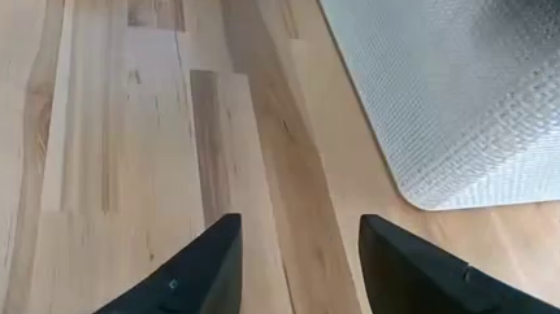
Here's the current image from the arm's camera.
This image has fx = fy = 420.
Please tell me the depth of point (186, 230) as seen from the camera. (in cm) A rough figure will do. Say it as you would aloud.
twenty-four centimetres
What's the spatial distance between point (421, 53) and point (287, 173)? (in cm) A rough figure will do. Say it as you would aloud.
twelve centimetres
What's the distance from my viewpoint to point (287, 173)? (in cm) A rough figure will do. Say it as you would aloud.
twenty-nine centimetres
Estimate depth: point (446, 173). (in cm) A rough figure will do. Say it as you would aloud.
twenty-seven centimetres
What's the depth to point (212, 86)? (in cm) A rough figure will do. Say it as you would aloud.
thirty-one centimetres
i need the depth for point (305, 173)
(in cm) A rough figure will do. Say it as you would aloud.
thirty centimetres
distance from camera to point (421, 53)? (in cm) A rough figure will do. Say it as you would aloud.
twenty-seven centimetres
